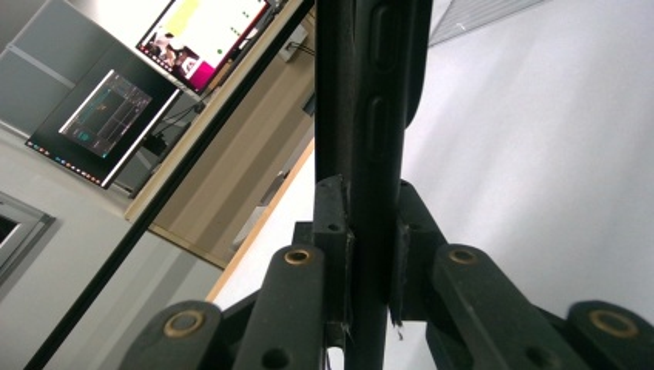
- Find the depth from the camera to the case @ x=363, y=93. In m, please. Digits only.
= 0.07
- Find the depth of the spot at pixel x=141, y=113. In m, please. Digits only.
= 1.64
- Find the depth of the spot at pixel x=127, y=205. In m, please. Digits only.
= 1.52
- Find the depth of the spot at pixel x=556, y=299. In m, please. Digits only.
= 0.15
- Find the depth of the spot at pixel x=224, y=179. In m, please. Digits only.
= 1.45
